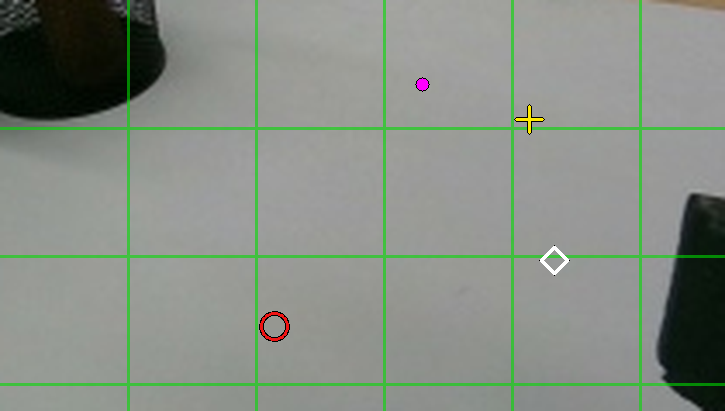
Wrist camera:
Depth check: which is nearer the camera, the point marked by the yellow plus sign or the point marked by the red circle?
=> point marked by the red circle
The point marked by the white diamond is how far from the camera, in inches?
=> 9.4
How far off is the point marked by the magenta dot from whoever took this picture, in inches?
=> 12.5
